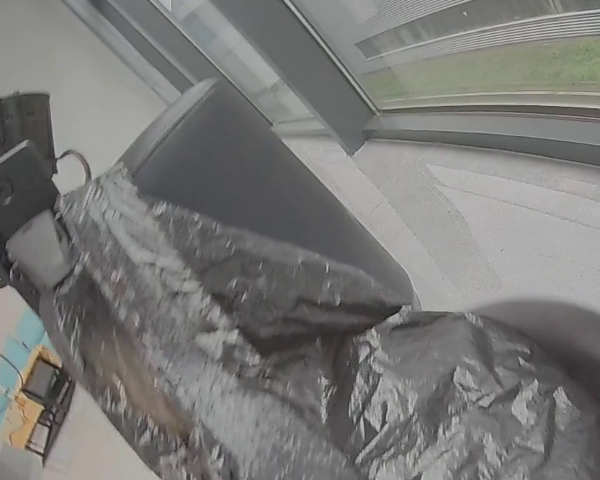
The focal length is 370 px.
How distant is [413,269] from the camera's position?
2.189 ft

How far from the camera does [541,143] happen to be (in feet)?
1.90

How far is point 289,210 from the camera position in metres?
0.43

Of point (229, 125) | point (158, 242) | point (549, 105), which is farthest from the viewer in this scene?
point (549, 105)

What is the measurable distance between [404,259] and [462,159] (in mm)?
280

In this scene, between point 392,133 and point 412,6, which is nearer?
point 412,6

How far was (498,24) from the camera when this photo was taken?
22.16 inches

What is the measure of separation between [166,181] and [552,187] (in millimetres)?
564

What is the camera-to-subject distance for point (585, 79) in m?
0.48

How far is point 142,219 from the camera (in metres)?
0.13

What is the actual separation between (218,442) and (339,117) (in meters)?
1.20

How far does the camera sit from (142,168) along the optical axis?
0.34 metres

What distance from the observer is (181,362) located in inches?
4.34

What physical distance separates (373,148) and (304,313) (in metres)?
1.08

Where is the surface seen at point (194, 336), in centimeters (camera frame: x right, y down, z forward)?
(-3.3, 2.8, 11.3)

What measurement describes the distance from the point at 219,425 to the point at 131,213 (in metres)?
0.07

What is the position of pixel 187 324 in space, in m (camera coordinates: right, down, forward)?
(-0.035, 0.024, 0.115)

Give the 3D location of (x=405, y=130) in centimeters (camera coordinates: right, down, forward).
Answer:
(27.4, -30.4, 99.8)

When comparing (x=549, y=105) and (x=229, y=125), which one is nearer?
(x=229, y=125)

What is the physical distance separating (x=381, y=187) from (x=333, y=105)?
0.38 metres

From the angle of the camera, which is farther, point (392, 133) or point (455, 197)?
point (392, 133)

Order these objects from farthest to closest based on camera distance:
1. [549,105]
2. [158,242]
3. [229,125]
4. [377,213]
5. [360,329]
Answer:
[377,213]
[549,105]
[229,125]
[360,329]
[158,242]

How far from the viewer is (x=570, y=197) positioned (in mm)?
493
